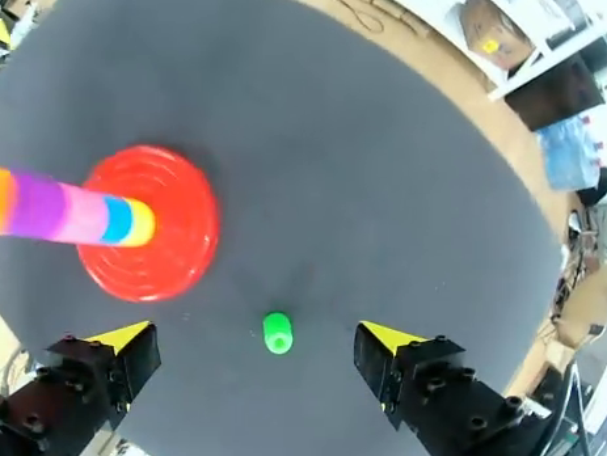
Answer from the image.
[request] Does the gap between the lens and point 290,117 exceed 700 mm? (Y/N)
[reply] N.
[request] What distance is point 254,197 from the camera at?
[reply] 289 mm.
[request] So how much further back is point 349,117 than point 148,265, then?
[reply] 63 mm.
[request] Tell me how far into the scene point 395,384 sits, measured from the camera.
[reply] 77 mm.
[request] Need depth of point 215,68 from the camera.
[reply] 285 mm.
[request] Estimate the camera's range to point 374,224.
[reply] 308 mm.
